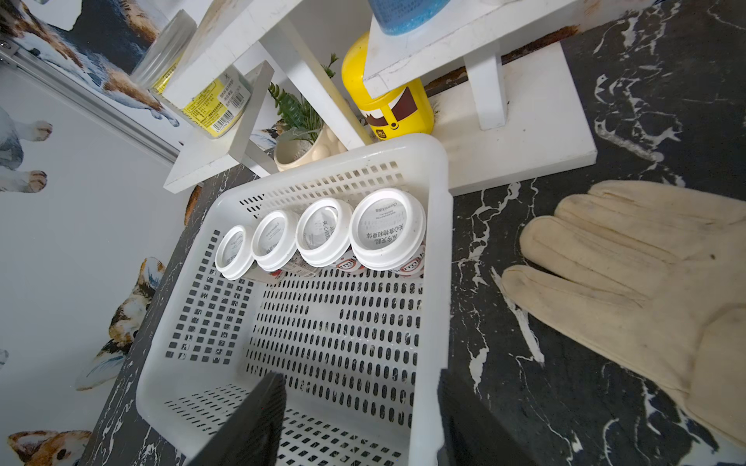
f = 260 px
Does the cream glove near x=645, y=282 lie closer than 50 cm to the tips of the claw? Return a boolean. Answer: true
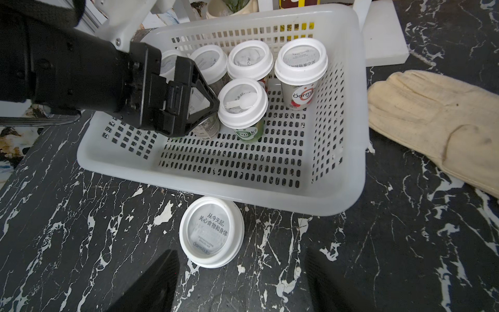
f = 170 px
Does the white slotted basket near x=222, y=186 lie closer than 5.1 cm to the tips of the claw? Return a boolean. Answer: false
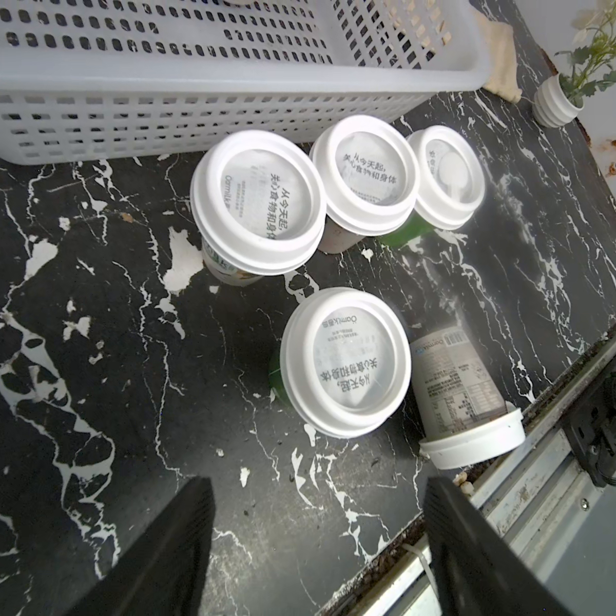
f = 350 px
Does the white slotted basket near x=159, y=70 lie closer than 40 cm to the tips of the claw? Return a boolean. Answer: true
